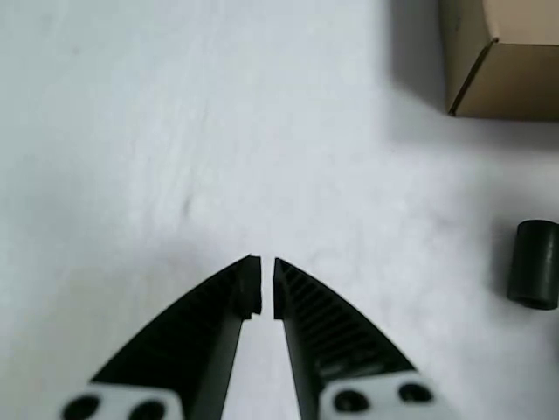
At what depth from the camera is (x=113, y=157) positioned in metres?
0.213

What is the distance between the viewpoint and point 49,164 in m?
0.214

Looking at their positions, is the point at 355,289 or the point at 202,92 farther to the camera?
the point at 202,92

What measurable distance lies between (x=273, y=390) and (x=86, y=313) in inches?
3.53

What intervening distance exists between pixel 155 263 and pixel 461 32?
187 millimetres

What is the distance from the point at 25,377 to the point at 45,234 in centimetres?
6.6

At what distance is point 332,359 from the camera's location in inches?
3.47

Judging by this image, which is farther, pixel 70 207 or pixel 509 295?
pixel 70 207

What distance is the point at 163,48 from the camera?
24.6cm

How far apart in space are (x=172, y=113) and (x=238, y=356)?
0.448 ft

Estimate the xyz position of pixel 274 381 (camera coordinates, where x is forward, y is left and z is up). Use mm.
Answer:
(160, 2, -69)

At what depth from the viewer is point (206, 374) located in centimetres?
8.4

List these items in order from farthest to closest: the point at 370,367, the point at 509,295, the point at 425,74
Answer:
the point at 425,74 > the point at 509,295 > the point at 370,367

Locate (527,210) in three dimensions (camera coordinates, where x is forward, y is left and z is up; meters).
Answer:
(0.183, -0.115, 0.000)

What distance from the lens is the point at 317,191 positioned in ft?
0.642

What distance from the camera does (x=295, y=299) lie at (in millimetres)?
113

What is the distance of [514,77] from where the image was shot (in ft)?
0.581

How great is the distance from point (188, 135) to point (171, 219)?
5.0 cm

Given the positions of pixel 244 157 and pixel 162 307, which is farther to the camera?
pixel 244 157

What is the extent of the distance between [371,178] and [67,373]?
0.162 meters

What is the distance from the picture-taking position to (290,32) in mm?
245

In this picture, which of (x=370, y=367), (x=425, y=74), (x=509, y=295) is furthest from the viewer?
(x=425, y=74)

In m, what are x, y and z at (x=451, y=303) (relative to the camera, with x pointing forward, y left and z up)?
(0.168, -0.073, -0.039)
